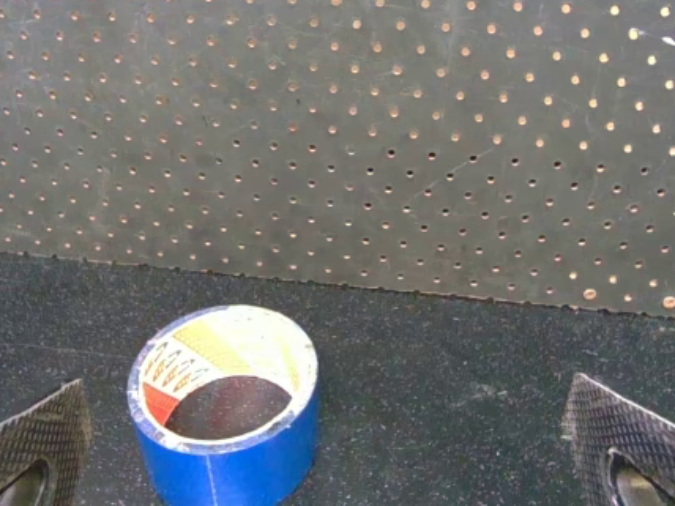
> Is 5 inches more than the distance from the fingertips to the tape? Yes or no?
No
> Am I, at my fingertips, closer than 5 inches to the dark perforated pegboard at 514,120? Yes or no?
No
